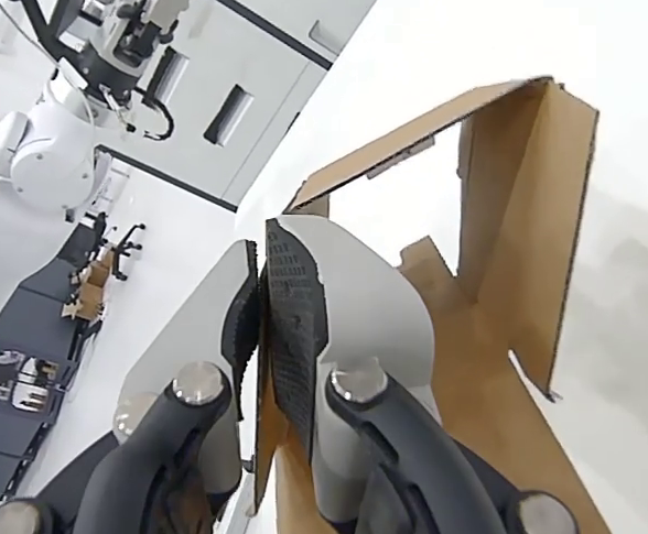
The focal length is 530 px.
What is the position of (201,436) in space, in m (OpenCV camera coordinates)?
(-0.020, 0.027, 0.082)

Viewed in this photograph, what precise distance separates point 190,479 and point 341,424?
25 millimetres

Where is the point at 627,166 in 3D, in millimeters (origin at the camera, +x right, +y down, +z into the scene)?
(151, -49, 263)

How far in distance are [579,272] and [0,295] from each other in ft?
2.026

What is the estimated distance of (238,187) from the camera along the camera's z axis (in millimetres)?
1134

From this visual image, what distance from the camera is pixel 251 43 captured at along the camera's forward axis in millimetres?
939

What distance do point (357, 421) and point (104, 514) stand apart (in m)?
0.037

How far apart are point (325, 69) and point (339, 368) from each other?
0.984 m

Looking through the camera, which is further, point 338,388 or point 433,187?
point 433,187

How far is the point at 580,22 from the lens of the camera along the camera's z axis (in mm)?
329

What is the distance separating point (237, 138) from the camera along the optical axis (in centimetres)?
105.8

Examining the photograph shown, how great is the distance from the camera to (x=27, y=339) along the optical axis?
450.2cm

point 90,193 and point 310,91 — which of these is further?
point 310,91

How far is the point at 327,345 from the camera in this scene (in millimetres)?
94

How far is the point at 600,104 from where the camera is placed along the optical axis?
0.962ft

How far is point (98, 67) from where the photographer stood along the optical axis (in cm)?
46.2

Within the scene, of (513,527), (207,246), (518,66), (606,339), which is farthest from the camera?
(207,246)
